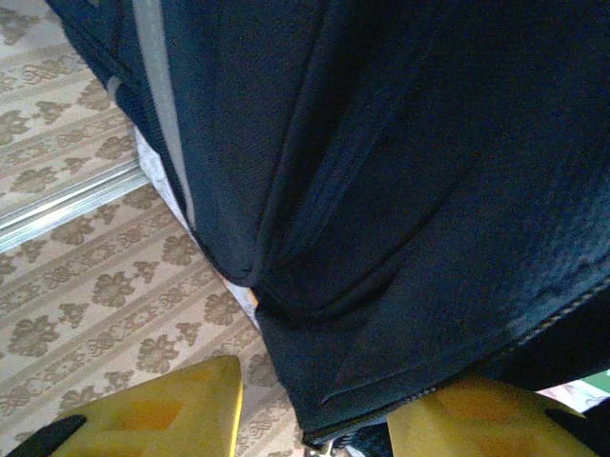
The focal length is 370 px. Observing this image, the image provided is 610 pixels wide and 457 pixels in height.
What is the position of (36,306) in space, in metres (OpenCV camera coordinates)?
(-0.459, 0.132, 0.622)

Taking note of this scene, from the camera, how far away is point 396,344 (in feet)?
0.241

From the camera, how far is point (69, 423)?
6.1 cm

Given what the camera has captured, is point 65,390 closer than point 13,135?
No

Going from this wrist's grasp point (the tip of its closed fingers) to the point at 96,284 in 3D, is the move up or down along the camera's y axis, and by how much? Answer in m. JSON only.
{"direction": "down", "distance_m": 0.065}

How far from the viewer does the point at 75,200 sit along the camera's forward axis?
0.682m

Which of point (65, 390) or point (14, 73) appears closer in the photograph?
point (14, 73)

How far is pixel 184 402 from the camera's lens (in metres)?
0.070

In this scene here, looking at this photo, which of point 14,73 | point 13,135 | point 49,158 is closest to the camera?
point 14,73

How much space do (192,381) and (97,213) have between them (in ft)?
2.426

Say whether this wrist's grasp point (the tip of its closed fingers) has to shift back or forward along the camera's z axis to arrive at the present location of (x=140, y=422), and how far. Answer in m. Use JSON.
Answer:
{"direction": "back", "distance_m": 0.024}

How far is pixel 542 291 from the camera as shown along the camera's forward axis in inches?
2.24

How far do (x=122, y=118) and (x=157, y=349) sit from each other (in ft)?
1.322

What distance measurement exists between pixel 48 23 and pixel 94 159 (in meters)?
0.285

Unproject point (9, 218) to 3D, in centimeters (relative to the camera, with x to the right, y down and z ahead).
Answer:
(-50.9, -1.7, 62.6)

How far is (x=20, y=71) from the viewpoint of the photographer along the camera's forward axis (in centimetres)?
43.4

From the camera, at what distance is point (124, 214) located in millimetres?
723

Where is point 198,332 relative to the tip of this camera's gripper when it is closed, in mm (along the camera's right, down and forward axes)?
(-204, 159, 595)

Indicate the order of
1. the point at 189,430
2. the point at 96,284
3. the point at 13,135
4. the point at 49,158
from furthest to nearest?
the point at 96,284
the point at 49,158
the point at 13,135
the point at 189,430

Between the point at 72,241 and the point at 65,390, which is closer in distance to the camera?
the point at 65,390

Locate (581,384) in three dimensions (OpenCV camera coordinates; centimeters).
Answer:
(14.3, 8.2, 19.2)

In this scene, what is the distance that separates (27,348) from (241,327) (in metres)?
0.349

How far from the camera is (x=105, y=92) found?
0.542m

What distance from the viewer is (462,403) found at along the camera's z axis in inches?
2.60

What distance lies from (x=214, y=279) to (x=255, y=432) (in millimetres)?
289

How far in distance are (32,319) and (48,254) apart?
0.113 metres

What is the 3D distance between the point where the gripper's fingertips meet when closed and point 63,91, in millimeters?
564
